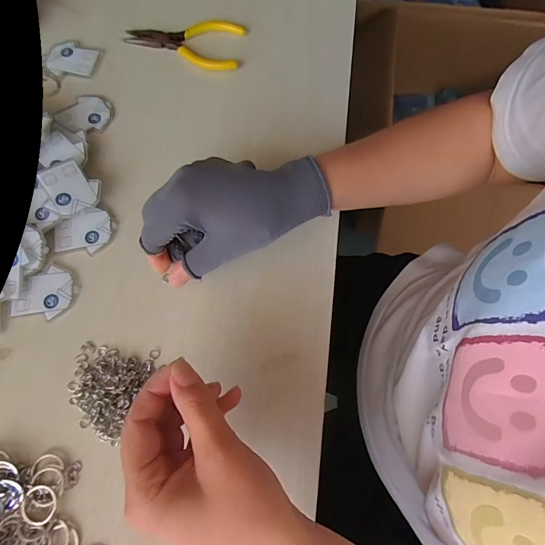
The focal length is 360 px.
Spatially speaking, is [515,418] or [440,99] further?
[440,99]

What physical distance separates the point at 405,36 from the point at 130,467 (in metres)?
1.13

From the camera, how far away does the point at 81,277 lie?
1.019 ft

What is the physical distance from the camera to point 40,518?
25.3cm

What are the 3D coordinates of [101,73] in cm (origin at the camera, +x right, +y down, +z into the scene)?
(-17.9, -20.9, 37.8)

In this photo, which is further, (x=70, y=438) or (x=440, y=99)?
(x=440, y=99)

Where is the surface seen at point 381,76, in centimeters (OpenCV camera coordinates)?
(30.4, -54.4, 100.4)

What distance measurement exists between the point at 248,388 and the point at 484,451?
162mm

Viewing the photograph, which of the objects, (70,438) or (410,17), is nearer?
(70,438)

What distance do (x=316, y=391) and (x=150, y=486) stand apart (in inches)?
5.56

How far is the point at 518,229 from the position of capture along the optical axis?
0.673 ft

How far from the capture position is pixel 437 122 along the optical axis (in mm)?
298

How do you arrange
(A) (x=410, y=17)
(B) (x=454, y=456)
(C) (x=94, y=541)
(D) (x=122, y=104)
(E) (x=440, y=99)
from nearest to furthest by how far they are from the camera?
(B) (x=454, y=456), (C) (x=94, y=541), (D) (x=122, y=104), (A) (x=410, y=17), (E) (x=440, y=99)

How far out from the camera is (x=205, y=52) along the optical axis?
0.39 metres

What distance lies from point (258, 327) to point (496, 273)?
0.576ft

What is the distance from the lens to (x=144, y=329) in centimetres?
29.8

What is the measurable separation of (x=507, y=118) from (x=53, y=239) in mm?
385

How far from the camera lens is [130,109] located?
0.37m

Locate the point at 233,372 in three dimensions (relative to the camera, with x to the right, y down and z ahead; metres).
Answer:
(-0.031, 0.080, 0.289)

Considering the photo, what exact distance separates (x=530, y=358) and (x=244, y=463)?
155 millimetres

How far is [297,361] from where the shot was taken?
11.54 inches

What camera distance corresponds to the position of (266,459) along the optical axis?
0.26 meters

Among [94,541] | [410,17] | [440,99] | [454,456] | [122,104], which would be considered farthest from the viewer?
[440,99]
